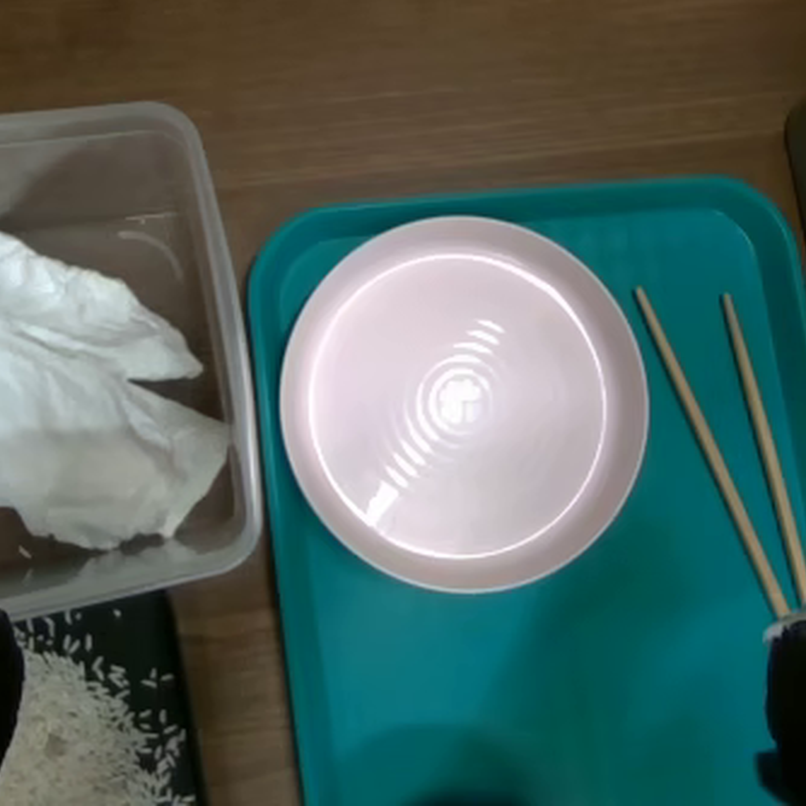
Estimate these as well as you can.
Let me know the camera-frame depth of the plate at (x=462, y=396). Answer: About 404 mm
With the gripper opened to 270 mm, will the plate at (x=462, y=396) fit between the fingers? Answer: Yes
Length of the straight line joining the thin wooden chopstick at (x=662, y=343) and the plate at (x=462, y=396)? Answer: About 118 mm
